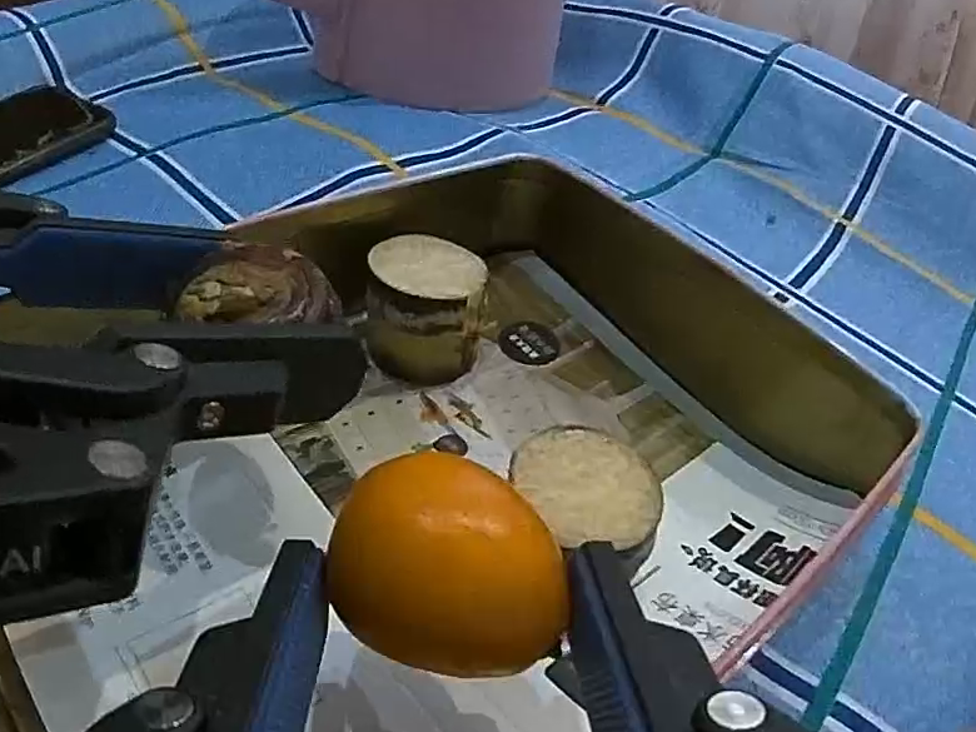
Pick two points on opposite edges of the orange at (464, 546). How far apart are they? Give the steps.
Real size ≈ 3.2 cm
Edges: (405, 664), (499, 477)
Size in pixels = sqrt((499 - 405)^2 + (664 - 477)^2) = 209 px
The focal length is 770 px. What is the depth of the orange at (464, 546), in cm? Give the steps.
Depth = focal length * real size / size in pixels = 770 * 3.2 / 209 = 11.8 cm
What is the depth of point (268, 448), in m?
0.189
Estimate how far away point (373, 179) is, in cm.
29.9
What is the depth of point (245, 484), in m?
0.180
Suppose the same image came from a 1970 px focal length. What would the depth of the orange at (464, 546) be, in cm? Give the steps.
Depth = focal length * real size / size in pixels = 1970 * 3.2 / 209 = 30.2 cm
